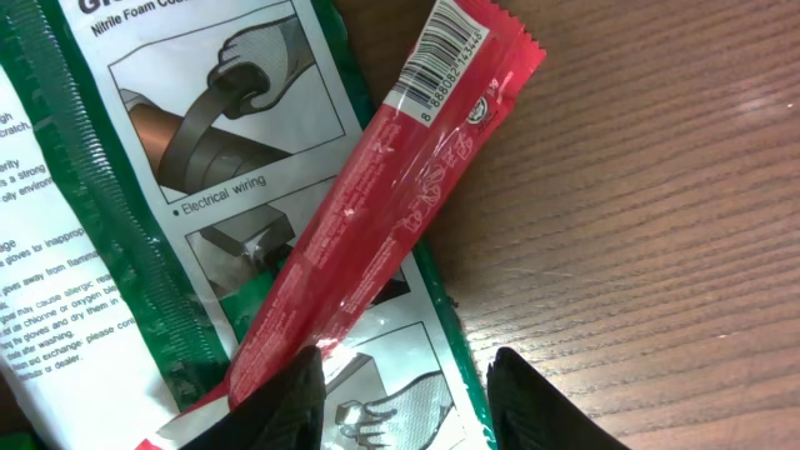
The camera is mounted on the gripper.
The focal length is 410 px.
1. To blur out the green packet near (168, 175) for privacy, which half of the image can stay sharp, left or right?
right
2. Is the horizontal gap from the green packet near (168, 175) to the left edge bigger than half the image width?
no
